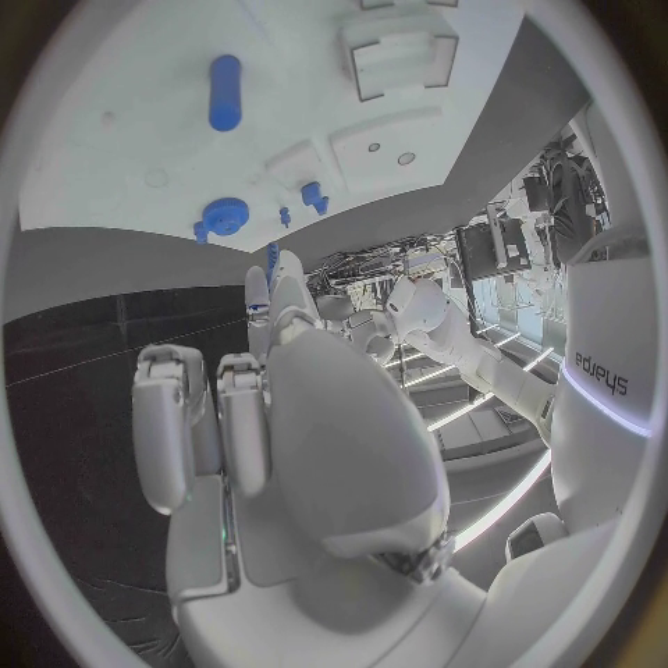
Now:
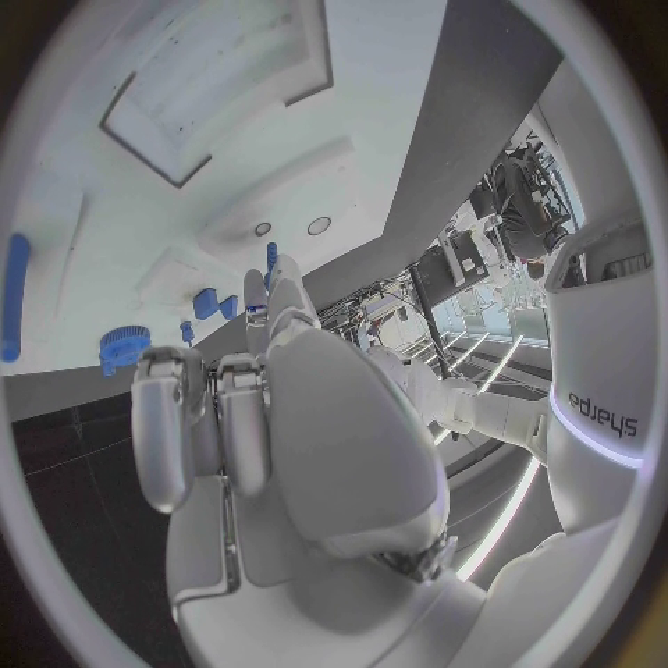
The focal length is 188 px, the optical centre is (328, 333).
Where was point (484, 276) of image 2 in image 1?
[527, 268]
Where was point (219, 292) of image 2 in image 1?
[322, 189]
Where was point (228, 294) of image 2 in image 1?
[325, 194]
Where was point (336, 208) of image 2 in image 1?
[420, 149]
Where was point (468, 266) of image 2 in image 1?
[512, 252]
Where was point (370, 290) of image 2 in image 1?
[417, 241]
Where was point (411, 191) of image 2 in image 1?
[471, 155]
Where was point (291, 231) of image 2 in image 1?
[388, 157]
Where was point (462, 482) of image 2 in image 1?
[464, 468]
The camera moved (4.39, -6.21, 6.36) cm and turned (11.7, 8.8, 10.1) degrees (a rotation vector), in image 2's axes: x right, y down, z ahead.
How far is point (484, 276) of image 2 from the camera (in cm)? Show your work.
In image 1: (527, 268)
Lens distortion: too large to triangulate
Estimated depth ≈ 103.8 cm
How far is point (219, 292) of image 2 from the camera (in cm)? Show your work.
In image 1: (322, 189)
Lens distortion: too large to triangulate
Estimated depth ≈ 17.0 cm
